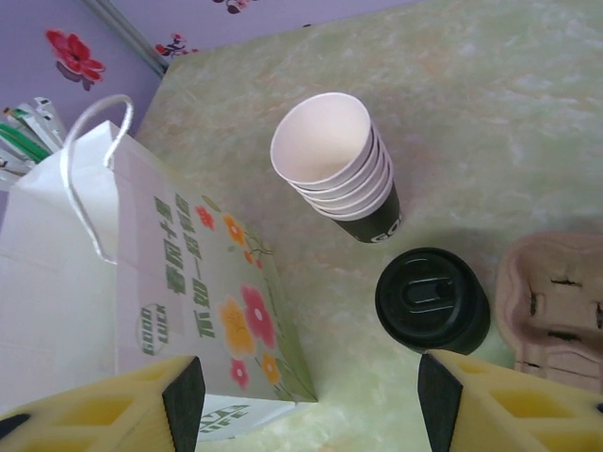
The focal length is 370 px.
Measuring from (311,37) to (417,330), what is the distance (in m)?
0.556

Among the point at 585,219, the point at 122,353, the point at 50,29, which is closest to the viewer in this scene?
the point at 122,353

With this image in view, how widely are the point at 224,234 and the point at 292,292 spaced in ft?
0.421

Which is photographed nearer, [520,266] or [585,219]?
[520,266]

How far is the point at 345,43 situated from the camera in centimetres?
60.2

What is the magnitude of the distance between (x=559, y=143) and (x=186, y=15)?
2.274 feet

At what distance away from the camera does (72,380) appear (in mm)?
278

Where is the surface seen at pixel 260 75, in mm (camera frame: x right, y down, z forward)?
(-80, -275, 667)

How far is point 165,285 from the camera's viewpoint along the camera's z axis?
24.1 centimetres

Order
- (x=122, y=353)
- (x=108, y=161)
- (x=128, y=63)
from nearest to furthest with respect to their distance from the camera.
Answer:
1. (x=122, y=353)
2. (x=108, y=161)
3. (x=128, y=63)

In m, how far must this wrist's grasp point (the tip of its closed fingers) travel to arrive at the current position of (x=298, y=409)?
0.334

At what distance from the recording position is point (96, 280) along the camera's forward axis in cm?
34.1

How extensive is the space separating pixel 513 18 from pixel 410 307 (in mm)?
426

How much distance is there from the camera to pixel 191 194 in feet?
1.151

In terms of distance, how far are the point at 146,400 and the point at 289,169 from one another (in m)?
0.273

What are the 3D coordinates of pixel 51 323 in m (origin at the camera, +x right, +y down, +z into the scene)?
(-0.197, 0.076, 0.283)

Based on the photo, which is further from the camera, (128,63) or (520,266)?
(128,63)

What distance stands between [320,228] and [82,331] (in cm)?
28.3

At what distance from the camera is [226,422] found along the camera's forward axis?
0.318 m

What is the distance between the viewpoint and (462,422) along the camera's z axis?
0.227 feet

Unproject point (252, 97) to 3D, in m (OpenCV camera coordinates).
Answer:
(-0.091, -0.230, 0.651)

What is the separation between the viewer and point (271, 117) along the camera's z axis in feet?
1.992

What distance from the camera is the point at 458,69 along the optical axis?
48.3cm

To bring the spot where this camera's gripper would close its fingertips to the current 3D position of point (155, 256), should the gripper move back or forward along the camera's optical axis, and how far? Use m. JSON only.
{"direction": "forward", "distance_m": 0.153}

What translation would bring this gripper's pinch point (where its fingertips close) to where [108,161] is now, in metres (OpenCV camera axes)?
(-0.132, -0.080, 0.150)

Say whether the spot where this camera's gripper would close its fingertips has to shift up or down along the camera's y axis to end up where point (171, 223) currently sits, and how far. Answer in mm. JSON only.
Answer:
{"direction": "up", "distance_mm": 39}

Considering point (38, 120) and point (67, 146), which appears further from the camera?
point (38, 120)
